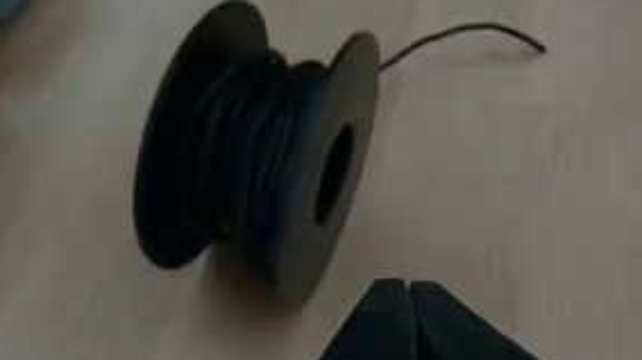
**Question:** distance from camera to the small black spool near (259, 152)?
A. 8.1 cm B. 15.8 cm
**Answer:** B

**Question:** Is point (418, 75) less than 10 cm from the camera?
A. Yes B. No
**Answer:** B

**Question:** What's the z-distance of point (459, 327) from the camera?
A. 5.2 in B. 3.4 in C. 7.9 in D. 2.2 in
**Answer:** B

